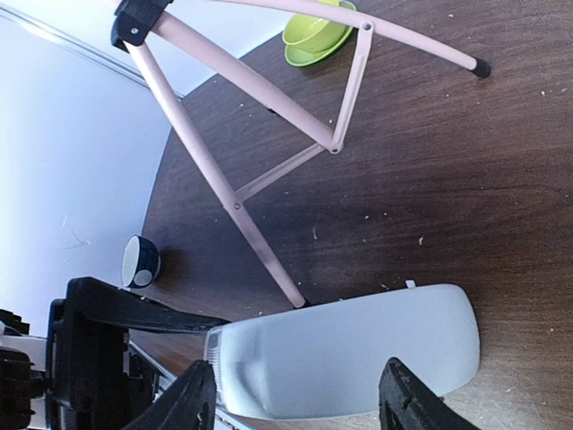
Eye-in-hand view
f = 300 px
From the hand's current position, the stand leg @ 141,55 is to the left.
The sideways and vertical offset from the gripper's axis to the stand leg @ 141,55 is 4 in to the left and 5 in up.
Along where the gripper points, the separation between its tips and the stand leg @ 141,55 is 5 in.
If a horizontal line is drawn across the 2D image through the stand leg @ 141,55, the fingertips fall below it.
